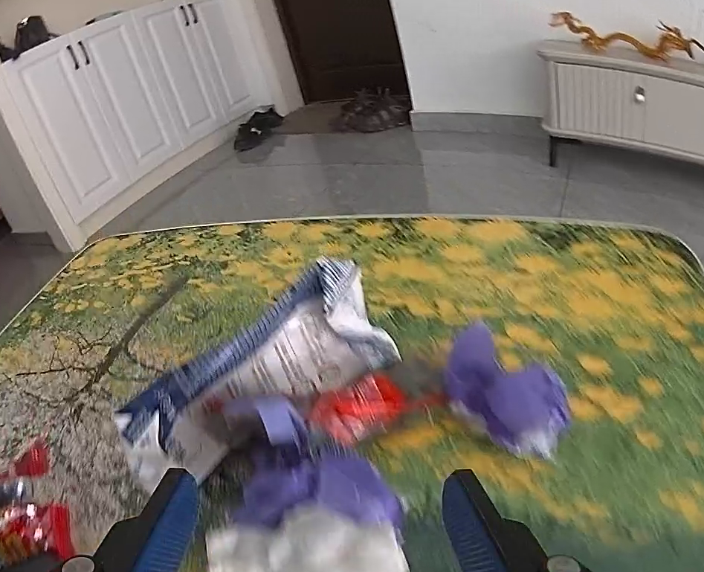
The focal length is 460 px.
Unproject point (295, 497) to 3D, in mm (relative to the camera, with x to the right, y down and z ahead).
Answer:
(-16, 61, 123)

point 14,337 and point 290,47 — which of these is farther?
point 290,47

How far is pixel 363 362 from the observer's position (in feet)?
0.67

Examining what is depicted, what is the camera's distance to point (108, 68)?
1744mm

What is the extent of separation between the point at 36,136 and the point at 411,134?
5.190 ft

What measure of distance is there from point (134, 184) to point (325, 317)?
214.0cm

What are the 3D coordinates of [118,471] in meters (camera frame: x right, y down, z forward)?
(-0.124, 0.095, 0.206)

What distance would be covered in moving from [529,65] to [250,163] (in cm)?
128.3

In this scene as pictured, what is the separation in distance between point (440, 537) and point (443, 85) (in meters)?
1.89

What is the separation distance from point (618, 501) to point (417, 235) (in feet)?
0.74

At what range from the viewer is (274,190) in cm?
170.0

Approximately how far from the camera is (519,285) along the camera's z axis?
0.861 ft

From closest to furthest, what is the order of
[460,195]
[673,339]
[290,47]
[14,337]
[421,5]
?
1. [673,339]
2. [14,337]
3. [460,195]
4. [421,5]
5. [290,47]

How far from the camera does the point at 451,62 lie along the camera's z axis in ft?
5.48

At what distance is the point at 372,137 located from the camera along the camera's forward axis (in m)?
1.96

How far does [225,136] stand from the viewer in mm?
2460

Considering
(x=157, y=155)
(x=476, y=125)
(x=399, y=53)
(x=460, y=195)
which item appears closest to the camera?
(x=460, y=195)

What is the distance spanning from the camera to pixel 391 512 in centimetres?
12.6

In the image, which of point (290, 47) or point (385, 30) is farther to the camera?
point (290, 47)

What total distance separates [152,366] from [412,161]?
1.51m

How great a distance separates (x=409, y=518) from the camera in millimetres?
160

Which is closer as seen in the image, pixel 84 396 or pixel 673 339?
pixel 673 339

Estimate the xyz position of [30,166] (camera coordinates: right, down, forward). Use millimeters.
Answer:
(-1301, -558, 1516)
